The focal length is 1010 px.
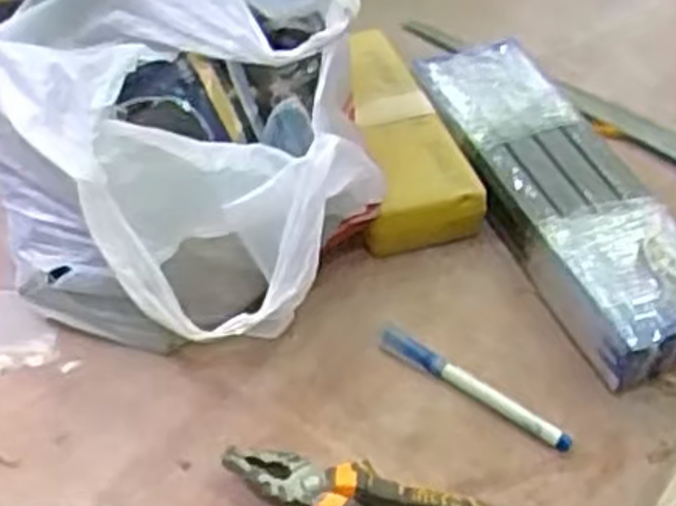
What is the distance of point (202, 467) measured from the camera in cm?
61.3

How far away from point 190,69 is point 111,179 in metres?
0.13

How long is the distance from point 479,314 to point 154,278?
0.24 m

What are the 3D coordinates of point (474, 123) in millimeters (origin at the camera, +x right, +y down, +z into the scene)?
(108, -102, 790)

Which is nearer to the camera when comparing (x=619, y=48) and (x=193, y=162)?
(x=193, y=162)

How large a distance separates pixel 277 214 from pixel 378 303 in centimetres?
13.2

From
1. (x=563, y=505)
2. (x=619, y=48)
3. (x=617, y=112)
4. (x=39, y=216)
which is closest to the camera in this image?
(x=563, y=505)

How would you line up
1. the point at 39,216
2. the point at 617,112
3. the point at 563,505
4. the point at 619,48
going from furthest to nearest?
the point at 619,48, the point at 617,112, the point at 39,216, the point at 563,505

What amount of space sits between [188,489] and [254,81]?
309 millimetres

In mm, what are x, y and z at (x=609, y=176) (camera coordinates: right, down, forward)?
(205, -58, 752)

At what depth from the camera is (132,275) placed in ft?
1.99

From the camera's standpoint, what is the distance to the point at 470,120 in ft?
2.60

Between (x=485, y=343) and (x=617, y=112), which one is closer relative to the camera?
(x=485, y=343)

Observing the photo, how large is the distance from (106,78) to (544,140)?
34.0cm

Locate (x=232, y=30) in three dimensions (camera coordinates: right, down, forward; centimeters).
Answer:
(-7.1, -15.0, 68.0)

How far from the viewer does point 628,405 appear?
661 millimetres

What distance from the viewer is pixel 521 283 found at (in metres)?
0.73

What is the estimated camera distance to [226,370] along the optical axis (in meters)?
0.67

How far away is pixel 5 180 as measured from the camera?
692mm

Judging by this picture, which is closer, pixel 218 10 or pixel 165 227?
pixel 165 227

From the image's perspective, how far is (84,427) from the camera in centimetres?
62.6

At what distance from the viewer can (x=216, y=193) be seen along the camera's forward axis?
0.63m

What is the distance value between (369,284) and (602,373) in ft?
0.58
